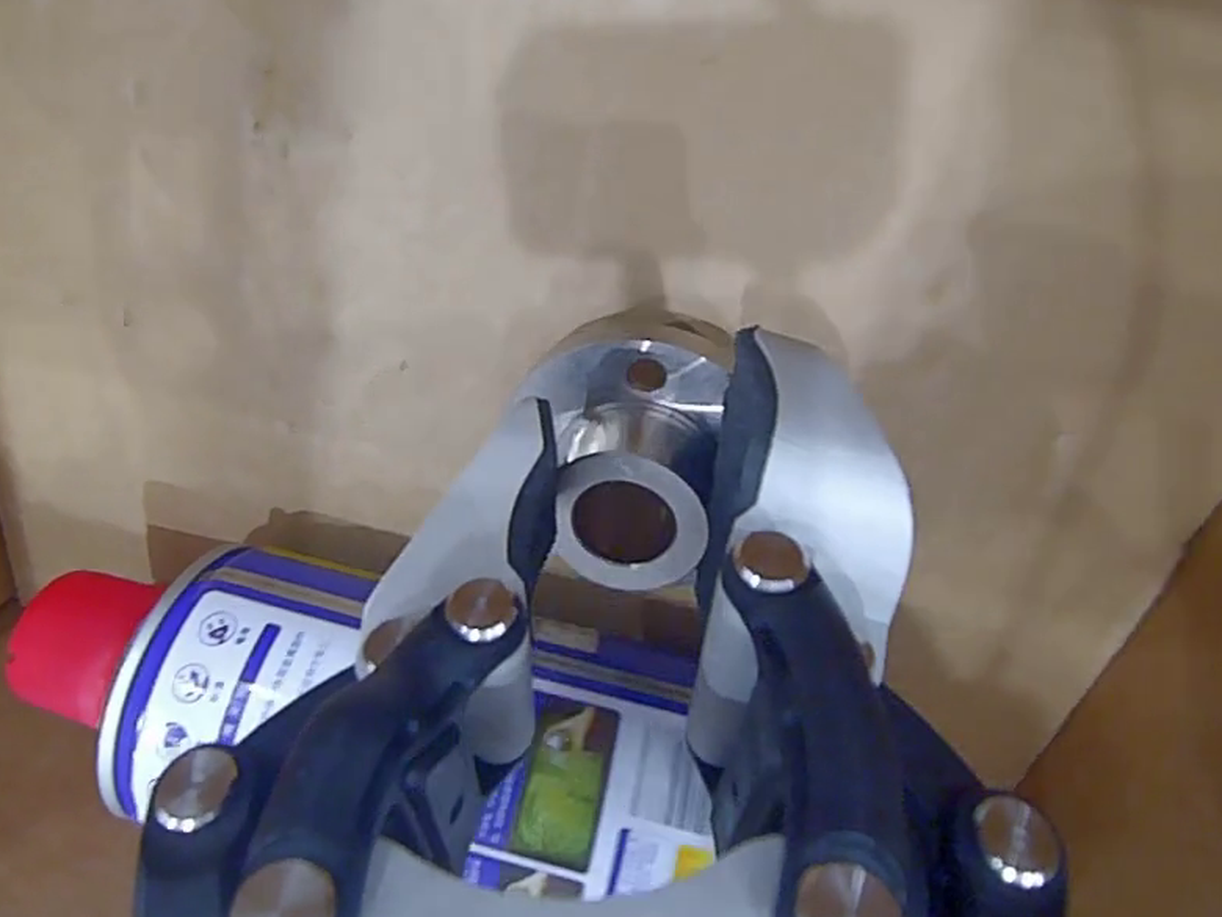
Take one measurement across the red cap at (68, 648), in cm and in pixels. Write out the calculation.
True span ≈ 3.1 cm
Edges: (40, 708), (104, 574)
Span in pixels = sqrt((104 - 40)^2 + (708 - 574)^2) = 148 px
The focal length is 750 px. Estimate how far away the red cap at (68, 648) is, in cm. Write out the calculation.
Depth = focal length * true span / span in pixels = 750 * 3.1 / 148 = 15.7 cm
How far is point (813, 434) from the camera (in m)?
0.10
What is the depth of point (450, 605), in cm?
8.8
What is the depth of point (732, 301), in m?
0.14
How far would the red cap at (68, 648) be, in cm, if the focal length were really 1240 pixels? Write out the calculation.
Depth = focal length * true span / span in pixels = 1240 * 3.1 / 148 = 26.0 cm
